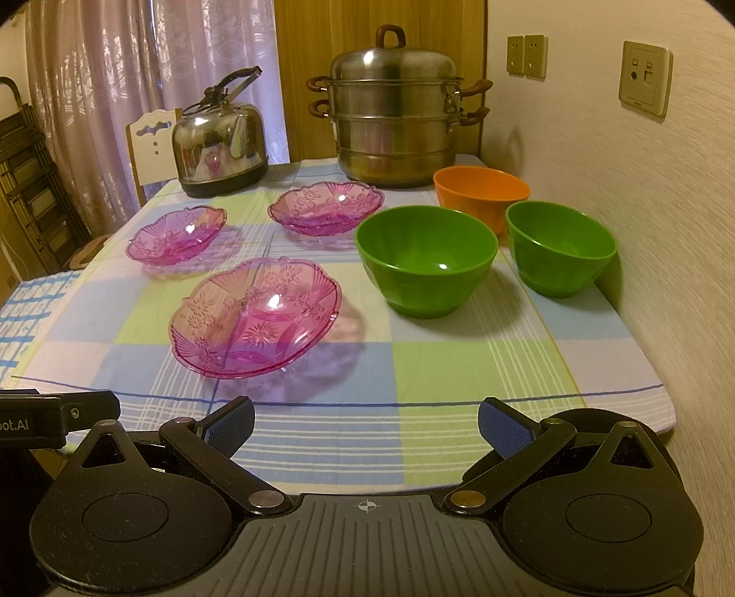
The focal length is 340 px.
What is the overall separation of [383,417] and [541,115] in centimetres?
57.9

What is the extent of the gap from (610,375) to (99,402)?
16.59 inches

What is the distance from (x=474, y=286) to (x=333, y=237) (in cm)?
25.9

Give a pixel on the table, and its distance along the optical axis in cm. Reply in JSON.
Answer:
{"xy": [528, 368], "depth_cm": 30.7}

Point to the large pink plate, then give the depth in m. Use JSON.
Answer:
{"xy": [255, 317], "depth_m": 0.379}

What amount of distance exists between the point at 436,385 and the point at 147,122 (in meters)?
1.93

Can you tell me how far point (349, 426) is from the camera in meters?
0.27

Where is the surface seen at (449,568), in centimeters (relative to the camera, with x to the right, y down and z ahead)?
(1.2, 3.7, 3.9)

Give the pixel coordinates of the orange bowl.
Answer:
(480, 191)

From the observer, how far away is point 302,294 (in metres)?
0.38

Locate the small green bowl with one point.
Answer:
[561, 246]

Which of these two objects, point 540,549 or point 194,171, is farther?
point 194,171

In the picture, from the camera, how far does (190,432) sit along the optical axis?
3.14 inches

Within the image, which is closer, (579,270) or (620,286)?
(579,270)

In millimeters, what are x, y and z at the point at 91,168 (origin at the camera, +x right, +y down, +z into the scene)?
(-1731, -931, 1493)

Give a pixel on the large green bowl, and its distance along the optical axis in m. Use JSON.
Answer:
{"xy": [427, 260], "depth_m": 0.414}

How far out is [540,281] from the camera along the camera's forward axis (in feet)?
1.22

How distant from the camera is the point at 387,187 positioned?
2.137 feet

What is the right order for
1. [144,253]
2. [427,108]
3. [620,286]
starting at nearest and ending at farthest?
[620,286] → [144,253] → [427,108]

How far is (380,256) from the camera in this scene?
0.39 metres

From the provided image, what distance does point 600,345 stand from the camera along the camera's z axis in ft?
1.05

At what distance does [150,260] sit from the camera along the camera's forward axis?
0.45 m
